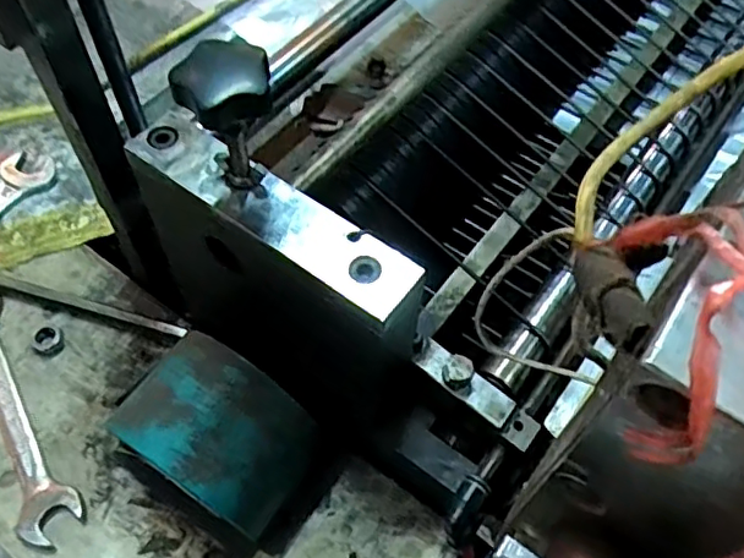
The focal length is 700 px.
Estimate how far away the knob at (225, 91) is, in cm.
25.9
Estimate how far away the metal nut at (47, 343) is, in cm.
43.2
